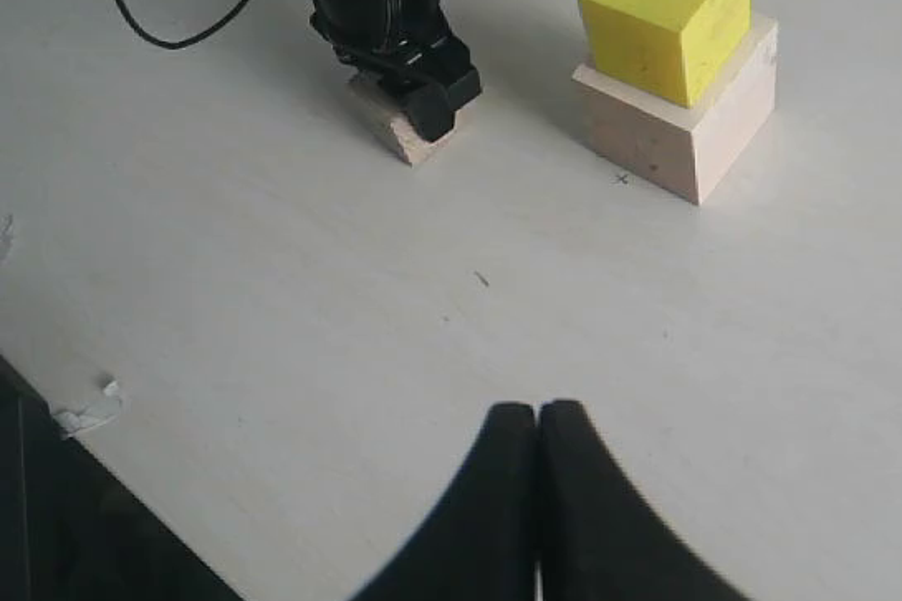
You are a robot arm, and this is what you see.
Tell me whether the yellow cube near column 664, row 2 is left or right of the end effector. Right, that's it.
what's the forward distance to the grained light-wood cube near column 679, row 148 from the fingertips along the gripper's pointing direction It's 32.6 centimetres.
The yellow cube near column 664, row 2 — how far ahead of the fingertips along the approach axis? About 29.2 centimetres.
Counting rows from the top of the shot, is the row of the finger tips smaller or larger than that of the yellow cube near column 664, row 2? The row number is larger for the finger tips.
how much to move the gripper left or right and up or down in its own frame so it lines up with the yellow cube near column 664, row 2 In the tool frame, pointing the fingers straight at the yellow cube near column 664, row 2 calls for a shift of 6.6 centimetres to the right and 4.3 centimetres up.
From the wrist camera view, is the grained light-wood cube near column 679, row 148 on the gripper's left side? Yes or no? no
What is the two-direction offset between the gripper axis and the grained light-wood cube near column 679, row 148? The gripper should go 8.4 centimetres to the right and 3.5 centimetres down.
